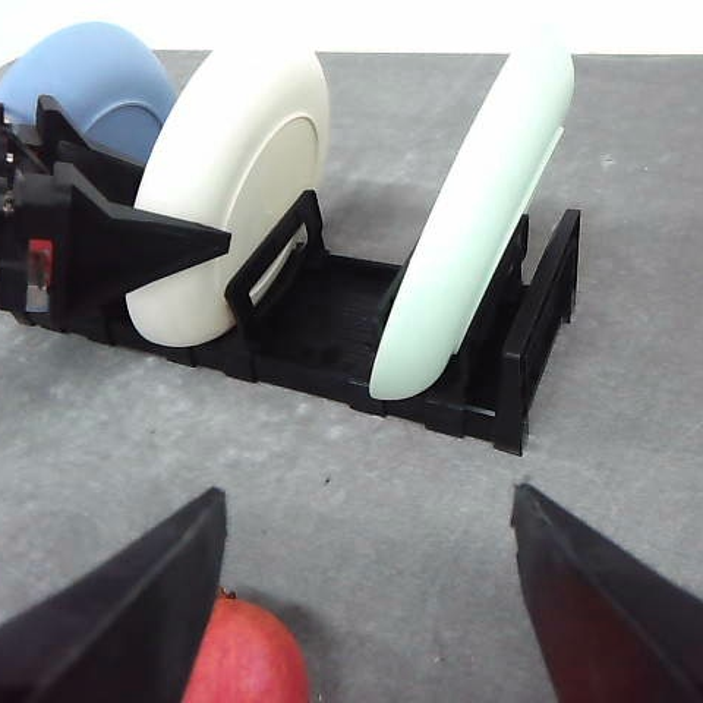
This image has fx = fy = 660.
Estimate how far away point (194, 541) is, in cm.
10.3
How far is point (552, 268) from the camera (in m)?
0.344
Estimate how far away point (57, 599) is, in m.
0.084
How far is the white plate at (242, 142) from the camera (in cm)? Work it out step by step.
Real size: about 17.1 cm
Edge pixels: (141, 334), (296, 51)
Size in the image = sqrt((296 - 141)^2 + (334 - 51)^2) = 323 px
Distance = focal length * real size / size in the image = 660 * 17.1 / 323 = 34.9 cm
